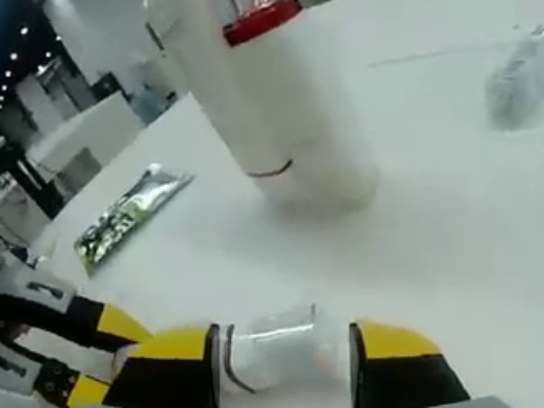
The spot at pixel (445, 320) and the spot at pixel (100, 2) differ in depth, and the closer of them is the spot at pixel (445, 320).
Checking the spot at pixel (370, 119) against the spot at pixel (30, 30), the farther from the camera turns out to be the spot at pixel (30, 30).
Seen from the camera, the spot at pixel (168, 310) lies at a depth of 24 cm.
Measured from the camera, the spot at pixel (533, 84) is 19 cm away.
The spot at pixel (113, 250) lies at roughly 35 cm from the camera.
